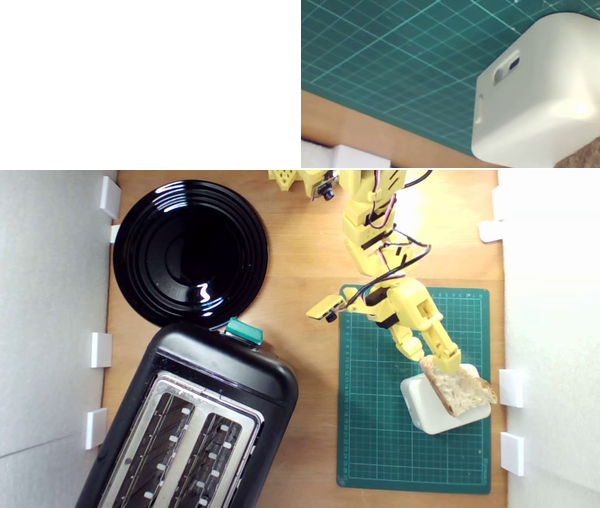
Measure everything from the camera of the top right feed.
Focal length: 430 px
Estimate the camera's range to the block at x=570, y=90. Answer in cm. 23.6
Along the viewing direction, how far away is the spot at pixel x=575, y=98 in cm? 23.5
Camera-to-spot at pixel x=598, y=32 range in cm? 25.5
